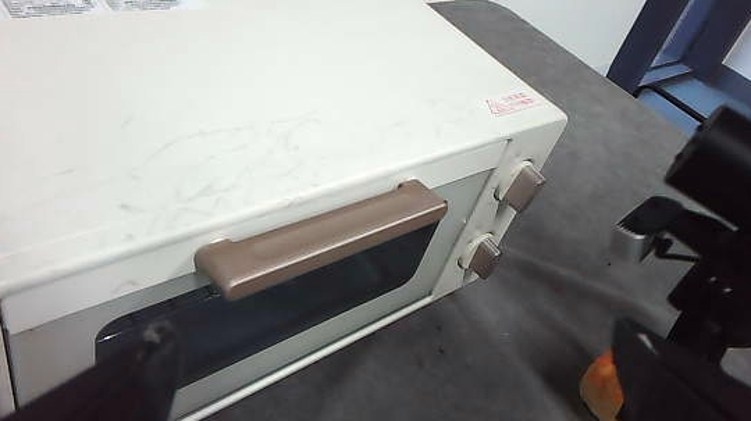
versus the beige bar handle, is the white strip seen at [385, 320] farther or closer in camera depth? farther
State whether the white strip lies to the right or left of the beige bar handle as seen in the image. right
